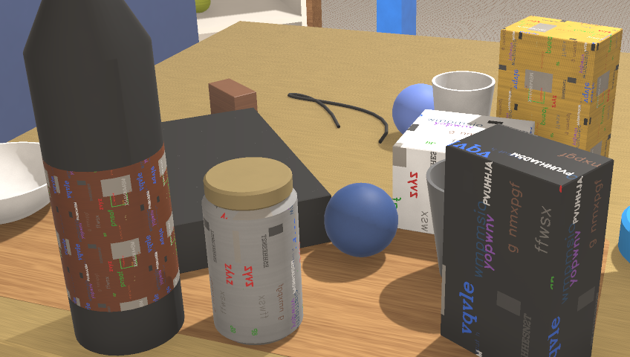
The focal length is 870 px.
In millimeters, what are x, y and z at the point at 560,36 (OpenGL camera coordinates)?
(227, 131, -804)

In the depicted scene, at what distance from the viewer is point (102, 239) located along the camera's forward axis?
625mm

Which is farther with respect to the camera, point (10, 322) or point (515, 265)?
point (10, 322)

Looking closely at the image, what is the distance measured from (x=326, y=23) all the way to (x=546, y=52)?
374.0 centimetres

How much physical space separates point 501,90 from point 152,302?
0.408 metres

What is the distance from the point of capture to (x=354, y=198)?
2.483 feet

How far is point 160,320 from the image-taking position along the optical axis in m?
0.670

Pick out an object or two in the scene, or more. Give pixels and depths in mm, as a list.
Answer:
- jar (252, 250): 631 mm

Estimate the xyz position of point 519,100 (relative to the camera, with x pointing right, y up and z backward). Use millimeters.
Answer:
(200, 76, -849)

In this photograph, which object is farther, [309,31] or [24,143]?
[309,31]

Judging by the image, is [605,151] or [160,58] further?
[160,58]

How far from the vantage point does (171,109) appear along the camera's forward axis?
1.162 m

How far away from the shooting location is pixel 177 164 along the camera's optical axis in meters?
0.871

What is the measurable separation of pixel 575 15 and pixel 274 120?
3.678 meters

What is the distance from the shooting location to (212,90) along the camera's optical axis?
1108 mm

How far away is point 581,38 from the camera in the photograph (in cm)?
79.8

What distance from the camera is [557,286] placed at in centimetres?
57.7

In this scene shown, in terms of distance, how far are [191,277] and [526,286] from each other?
31.0cm
